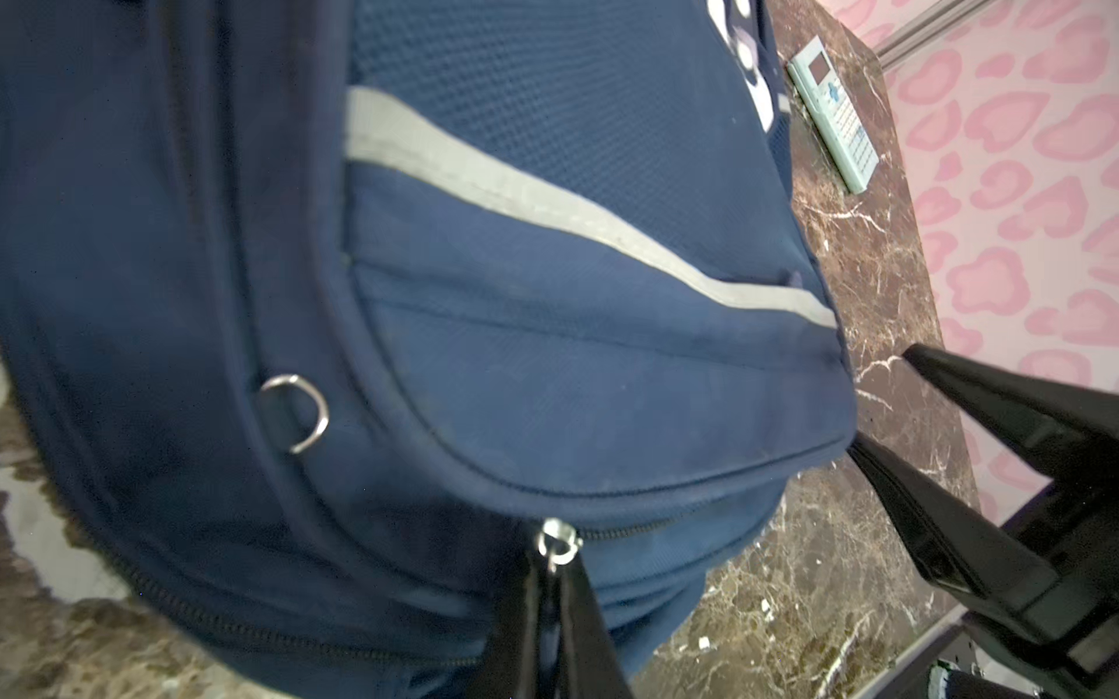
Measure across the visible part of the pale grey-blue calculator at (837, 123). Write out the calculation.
Actual size ≈ 16.0 cm
Opposite edges: (801, 50), (868, 183)
Size in the image = √((868 - 801)² + (183 - 50)²) = 149 px
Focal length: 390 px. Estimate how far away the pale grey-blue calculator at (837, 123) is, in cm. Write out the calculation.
Distance from the camera = focal length × actual size / size in the image = 390 × 16.0 / 149 = 41.9 cm
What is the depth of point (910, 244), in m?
0.55
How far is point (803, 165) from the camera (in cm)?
41.2
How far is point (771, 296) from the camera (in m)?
0.14
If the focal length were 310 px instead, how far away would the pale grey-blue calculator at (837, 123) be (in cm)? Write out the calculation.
Distance from the camera = focal length × actual size / size in the image = 310 × 16.0 / 149 = 33.3 cm
